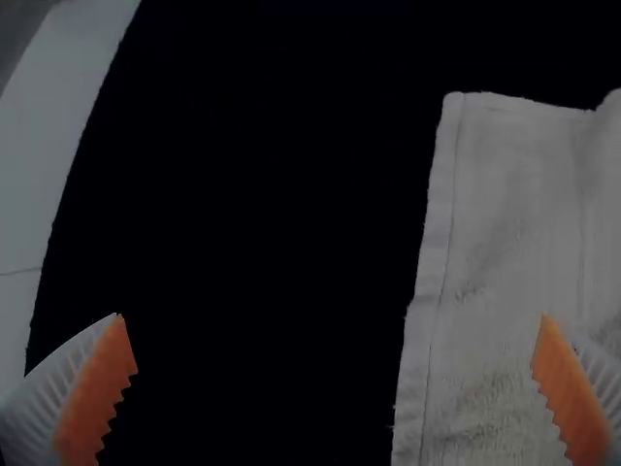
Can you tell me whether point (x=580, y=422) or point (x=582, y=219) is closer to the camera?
Point (x=580, y=422).
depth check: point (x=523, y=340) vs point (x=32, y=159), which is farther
Point (x=32, y=159).
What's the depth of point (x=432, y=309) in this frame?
24.0 centimetres.
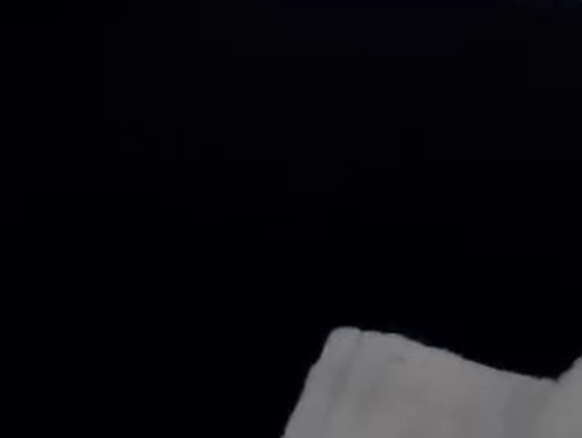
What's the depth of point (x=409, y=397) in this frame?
43.1 centimetres.
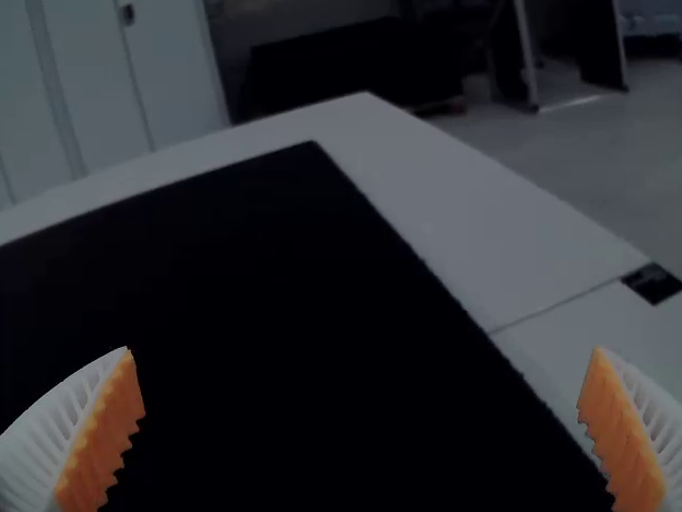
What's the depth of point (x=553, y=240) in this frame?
54.4 centimetres.
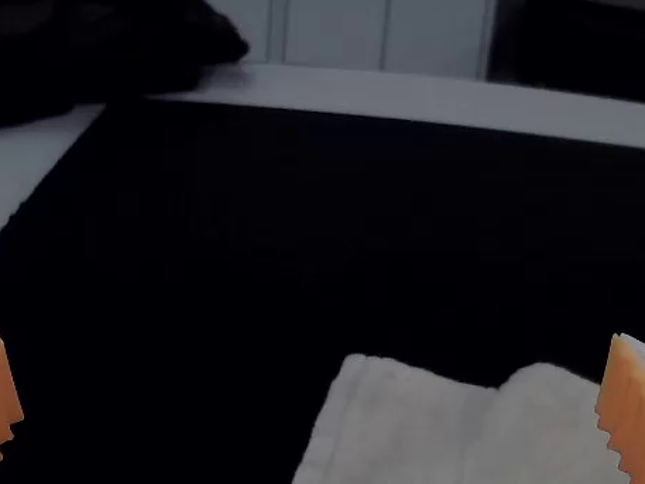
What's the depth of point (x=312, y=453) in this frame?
38.6 centimetres.
